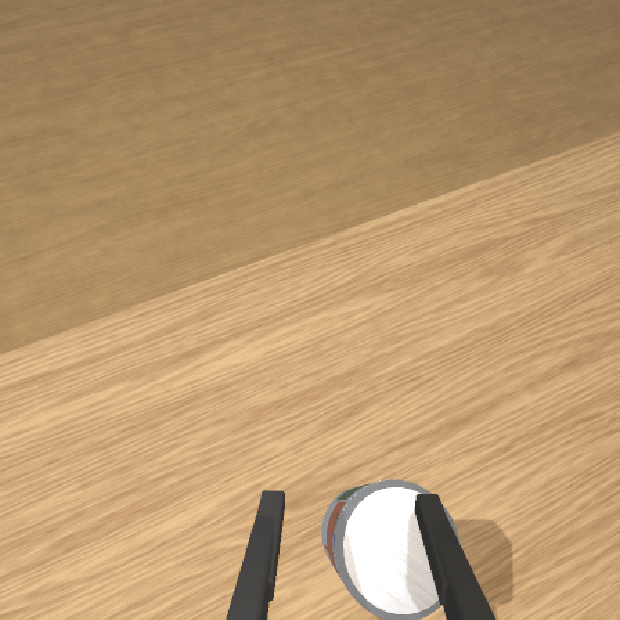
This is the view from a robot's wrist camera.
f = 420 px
Operator question: is the can to the gripper's left in this view? True or false?
false
Lateral shift needed to align the end effector with point (x=157, y=522)? Answer in mm.
136 mm left
I'm aiming for point (x=497, y=616): left or right from here?
right
